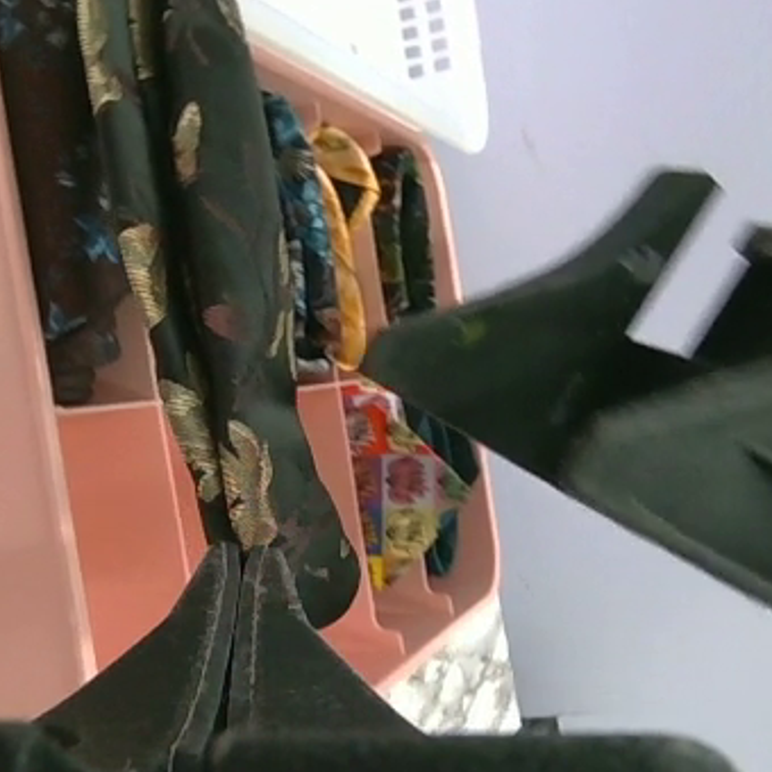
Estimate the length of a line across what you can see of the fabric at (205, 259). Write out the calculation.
Real size ≈ 3.1 cm
Endpoints: (130, 276), (285, 243)
Size in pixels = √((285 − 130)² + (276 − 243)²) = 158 px
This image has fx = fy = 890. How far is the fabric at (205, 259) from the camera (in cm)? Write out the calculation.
Depth = focal length × real size / size in pixels = 890 × 3.1 / 158 = 17.5 cm
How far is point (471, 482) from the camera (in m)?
0.46
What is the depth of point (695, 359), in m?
0.24
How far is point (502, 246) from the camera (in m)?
0.72
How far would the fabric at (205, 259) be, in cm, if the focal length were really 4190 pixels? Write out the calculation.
Depth = focal length × real size / size in pixels = 4190 × 3.1 / 158 = 82.2 cm
